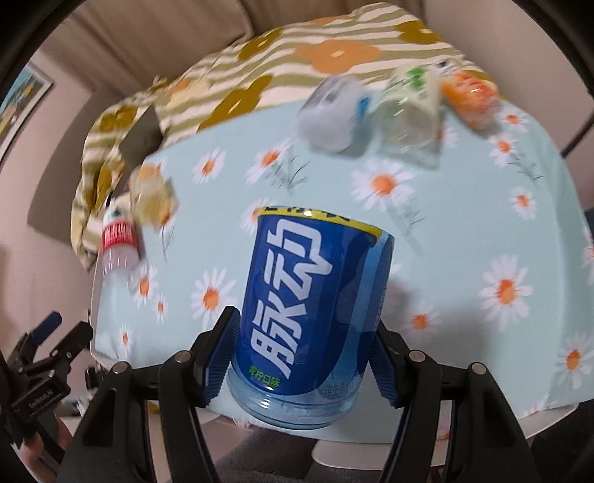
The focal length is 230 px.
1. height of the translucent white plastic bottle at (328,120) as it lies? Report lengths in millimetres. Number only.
60
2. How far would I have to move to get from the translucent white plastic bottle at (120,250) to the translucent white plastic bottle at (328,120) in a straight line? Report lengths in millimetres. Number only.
307
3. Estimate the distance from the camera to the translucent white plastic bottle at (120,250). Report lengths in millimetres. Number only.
247
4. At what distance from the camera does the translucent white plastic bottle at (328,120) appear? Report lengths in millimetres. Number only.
183
